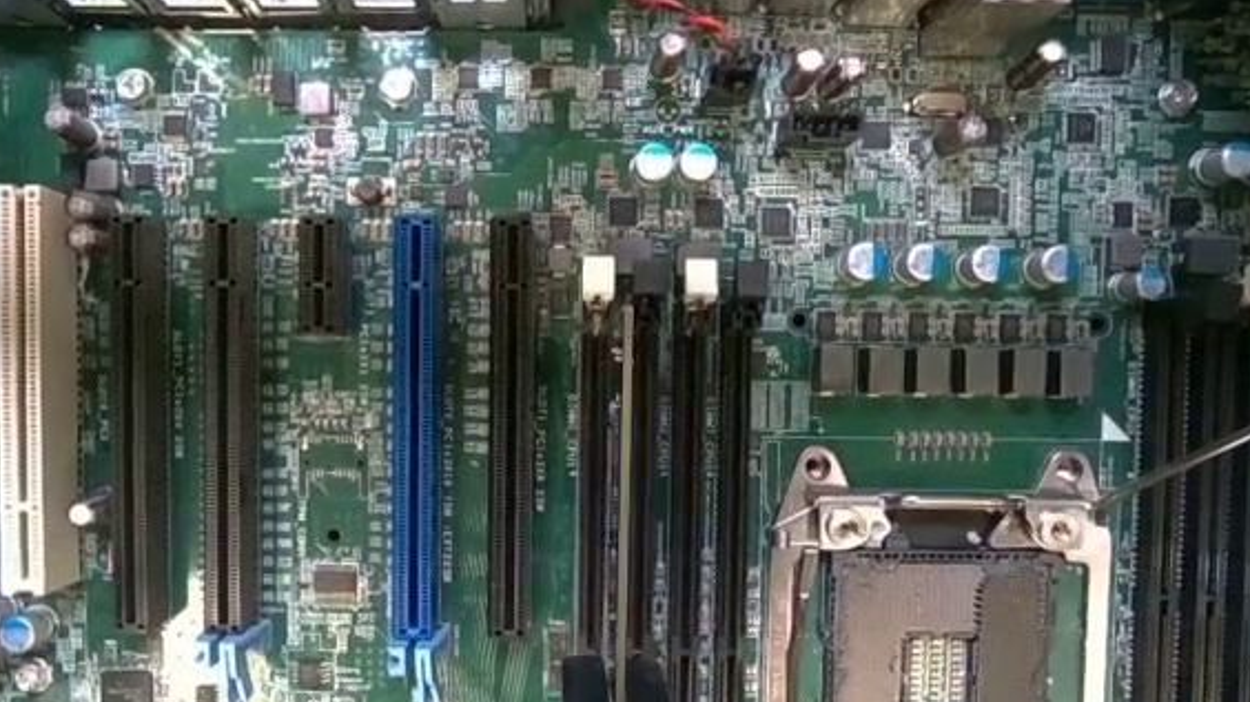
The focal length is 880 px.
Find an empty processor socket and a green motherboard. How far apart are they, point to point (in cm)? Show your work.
Empty processor socket: at (934, 654), depth ≈ 19.4 cm
Green motherboard: at (351, 142), depth ≈ 19.2 cm
Gap in the image plane ≈ 17.3 cm
Depth gap = 19.4 - 19.2 = 0.2 cm
Straight-line distance = √(gap in the image plane² + depth gap²) = √(17.3² + 0.2²) = 17.3 cm
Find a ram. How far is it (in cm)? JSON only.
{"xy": [623, 475], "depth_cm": 18.4}
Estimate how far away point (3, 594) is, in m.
0.18
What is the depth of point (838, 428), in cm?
19.3
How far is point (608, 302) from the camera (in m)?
0.18
